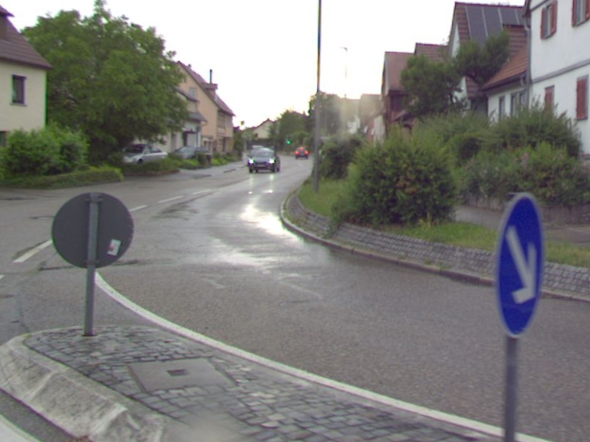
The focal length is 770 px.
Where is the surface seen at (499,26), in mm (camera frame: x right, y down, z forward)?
(10015, -9298, 36573)

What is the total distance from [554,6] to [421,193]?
34.1 feet

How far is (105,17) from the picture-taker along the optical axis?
4781 centimetres

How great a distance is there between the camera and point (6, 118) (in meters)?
36.7

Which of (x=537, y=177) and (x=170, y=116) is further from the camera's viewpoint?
(x=170, y=116)

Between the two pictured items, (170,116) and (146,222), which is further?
(170,116)

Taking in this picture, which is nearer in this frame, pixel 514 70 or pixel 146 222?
pixel 146 222

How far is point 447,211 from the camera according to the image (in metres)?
14.8

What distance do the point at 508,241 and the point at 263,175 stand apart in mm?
44251

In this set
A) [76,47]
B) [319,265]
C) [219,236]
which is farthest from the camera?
[76,47]

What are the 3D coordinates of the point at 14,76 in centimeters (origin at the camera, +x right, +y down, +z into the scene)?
(-1207, -633, 3707)

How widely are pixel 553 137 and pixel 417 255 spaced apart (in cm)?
822

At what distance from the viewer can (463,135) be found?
993 inches

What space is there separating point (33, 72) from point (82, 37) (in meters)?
10.3

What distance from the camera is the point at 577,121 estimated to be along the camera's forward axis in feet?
63.6

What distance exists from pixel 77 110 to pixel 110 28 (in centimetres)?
499

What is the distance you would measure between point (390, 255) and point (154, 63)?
37083mm

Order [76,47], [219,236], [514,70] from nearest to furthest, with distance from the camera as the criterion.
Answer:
[219,236] → [514,70] → [76,47]

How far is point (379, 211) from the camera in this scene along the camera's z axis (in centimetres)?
1494

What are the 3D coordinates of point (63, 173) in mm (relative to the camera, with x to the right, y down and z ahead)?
(-9346, -2044, 34861)

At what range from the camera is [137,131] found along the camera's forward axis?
46271 mm

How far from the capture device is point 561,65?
2069 cm

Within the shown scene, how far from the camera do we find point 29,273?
12.2 meters
